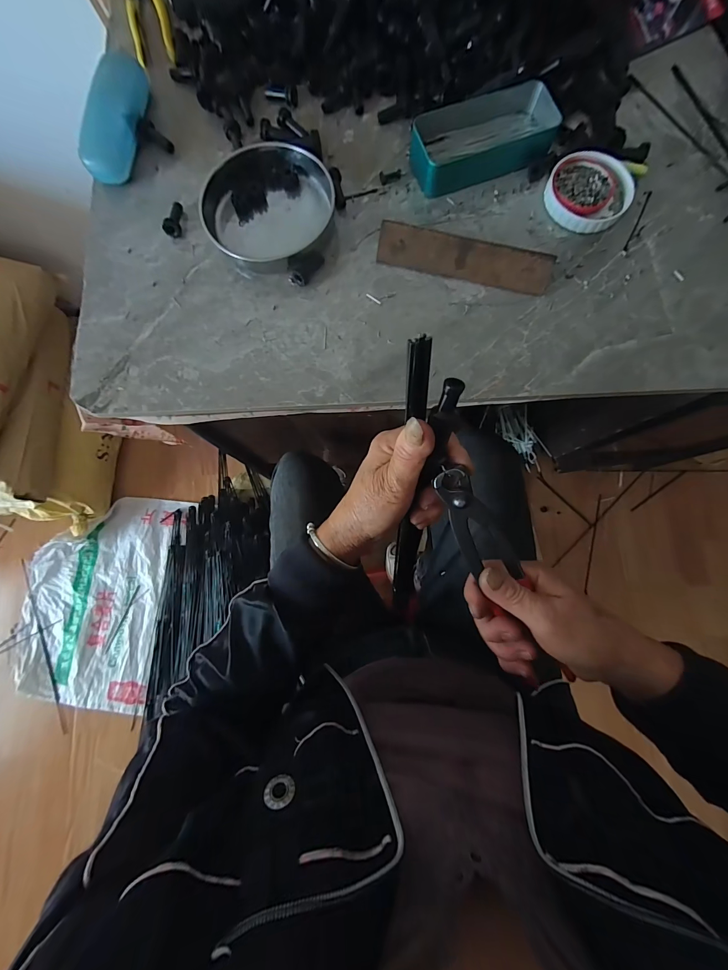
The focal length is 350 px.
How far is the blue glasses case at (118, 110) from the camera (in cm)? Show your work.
Endpoints: (128, 53), (96, 181)
Physical span ~ 15.0 cm
Apparent span = sqrt((128 - 96)**2 + (181 - 53)**2) = 132 px
Depth = focal length * physical span / apparent span = 350 * 15.0 / 132 = 39.8 cm
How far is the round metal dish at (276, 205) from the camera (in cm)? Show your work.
Endpoints: (267, 142), (267, 273)
Physical span ~ 14.2 cm
Apparent span = 273 - 142 = 131 px
Depth = focal length * physical span / apparent span = 350 * 14.2 / 131 = 37.9 cm
